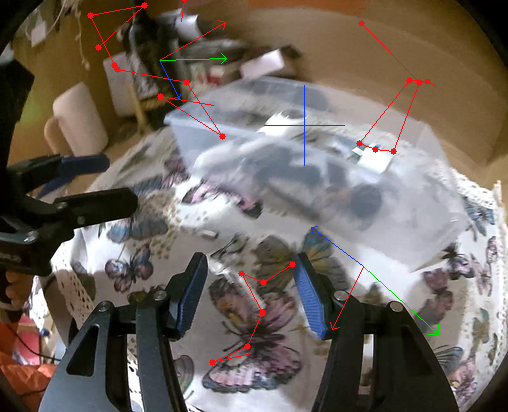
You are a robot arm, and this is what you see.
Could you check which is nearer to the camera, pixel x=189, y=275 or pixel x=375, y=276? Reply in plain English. Pixel x=189, y=275, I think.
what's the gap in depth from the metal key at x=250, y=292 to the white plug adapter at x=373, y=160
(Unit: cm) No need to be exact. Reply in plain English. Roughly 3cm.
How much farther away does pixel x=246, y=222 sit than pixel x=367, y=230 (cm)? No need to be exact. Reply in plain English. Close to 4cm.
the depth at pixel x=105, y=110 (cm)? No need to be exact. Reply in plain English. It's about 30cm away.
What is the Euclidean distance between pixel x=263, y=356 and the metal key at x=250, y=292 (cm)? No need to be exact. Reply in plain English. I get 5cm.
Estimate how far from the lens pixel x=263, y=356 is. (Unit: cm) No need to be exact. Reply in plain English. Somewhere near 10cm.
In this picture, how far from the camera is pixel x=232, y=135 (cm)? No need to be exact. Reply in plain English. Its depth is about 13cm.
